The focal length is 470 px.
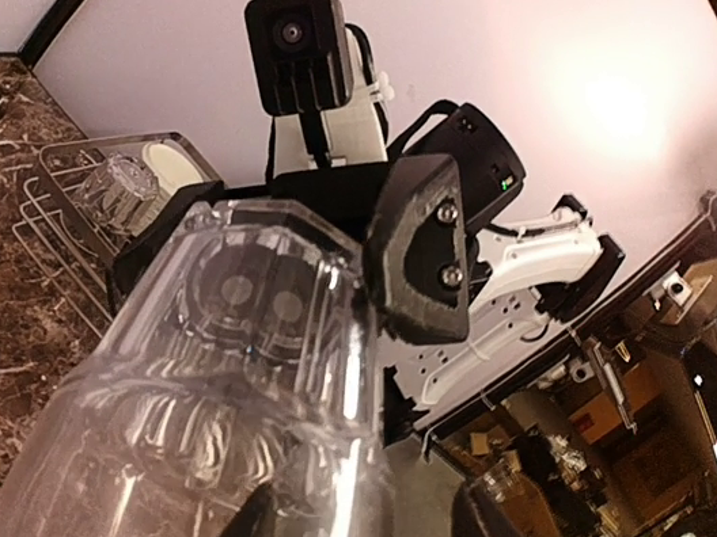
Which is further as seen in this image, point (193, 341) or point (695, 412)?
point (695, 412)

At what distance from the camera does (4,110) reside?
1.490ft

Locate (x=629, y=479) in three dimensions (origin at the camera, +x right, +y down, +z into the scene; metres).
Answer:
(2.776, 2.183, 3.900)

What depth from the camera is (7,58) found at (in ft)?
1.669

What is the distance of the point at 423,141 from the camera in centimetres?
24.7

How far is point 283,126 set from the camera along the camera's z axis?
0.599 feet

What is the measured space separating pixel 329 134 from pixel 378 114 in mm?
27

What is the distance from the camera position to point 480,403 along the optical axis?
33.08 inches

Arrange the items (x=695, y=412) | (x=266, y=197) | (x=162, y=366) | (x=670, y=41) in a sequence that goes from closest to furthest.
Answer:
(x=162, y=366), (x=266, y=197), (x=670, y=41), (x=695, y=412)

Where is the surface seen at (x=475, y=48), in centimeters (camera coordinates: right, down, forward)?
(17.3, -32.3, 61.7)

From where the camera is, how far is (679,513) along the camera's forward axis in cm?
253.0

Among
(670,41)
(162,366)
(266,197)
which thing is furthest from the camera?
(670,41)

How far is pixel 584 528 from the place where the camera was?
2.975 meters

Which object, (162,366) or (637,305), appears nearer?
(162,366)

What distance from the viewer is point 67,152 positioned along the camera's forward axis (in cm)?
52.7

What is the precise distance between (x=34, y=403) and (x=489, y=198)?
36.3 cm

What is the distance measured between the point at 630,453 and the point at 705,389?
3.475 feet

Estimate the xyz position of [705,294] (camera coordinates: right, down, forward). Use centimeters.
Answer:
(60.2, 5.0, 65.4)

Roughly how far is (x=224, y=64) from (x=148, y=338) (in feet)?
2.142

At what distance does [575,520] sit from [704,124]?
3413mm

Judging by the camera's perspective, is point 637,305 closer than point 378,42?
No

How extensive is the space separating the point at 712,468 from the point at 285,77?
5014 mm

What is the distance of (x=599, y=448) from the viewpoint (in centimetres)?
432.9
